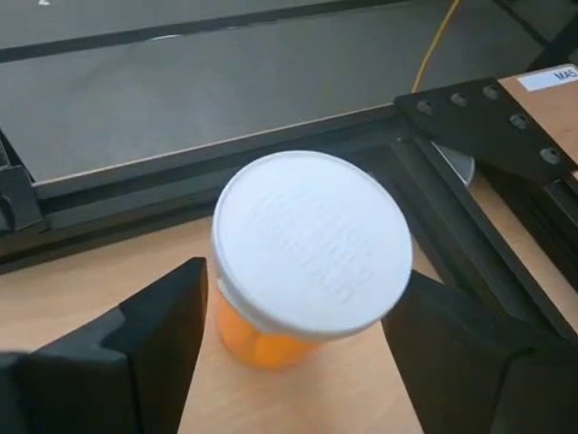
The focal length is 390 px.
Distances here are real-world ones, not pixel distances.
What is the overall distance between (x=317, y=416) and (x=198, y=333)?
0.202 ft

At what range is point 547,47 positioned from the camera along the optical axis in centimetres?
198.5

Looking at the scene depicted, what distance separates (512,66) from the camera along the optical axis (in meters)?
1.865

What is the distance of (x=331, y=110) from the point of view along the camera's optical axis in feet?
4.771

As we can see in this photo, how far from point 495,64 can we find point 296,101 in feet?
3.367

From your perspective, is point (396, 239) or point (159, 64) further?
point (159, 64)

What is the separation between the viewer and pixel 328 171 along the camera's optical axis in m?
0.090

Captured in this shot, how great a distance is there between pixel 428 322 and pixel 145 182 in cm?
10.4

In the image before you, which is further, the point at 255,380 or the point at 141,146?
the point at 141,146

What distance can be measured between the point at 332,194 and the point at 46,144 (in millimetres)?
1299

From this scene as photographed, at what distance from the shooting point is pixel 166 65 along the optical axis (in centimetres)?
140.5

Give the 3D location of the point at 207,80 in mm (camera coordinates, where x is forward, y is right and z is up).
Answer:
(1405, -299, 500)

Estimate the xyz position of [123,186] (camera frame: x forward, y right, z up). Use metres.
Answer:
(0.136, -0.060, 0.011)

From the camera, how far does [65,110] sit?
120.9 centimetres

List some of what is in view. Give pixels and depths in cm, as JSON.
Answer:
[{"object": "white-capped translucent orange pill bottle", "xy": [310, 268], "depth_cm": 7.9}]

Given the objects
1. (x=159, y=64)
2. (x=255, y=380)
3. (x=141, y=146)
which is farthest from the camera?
(x=159, y=64)

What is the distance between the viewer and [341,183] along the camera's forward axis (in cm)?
8.9

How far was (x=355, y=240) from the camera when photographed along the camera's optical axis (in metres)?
0.084
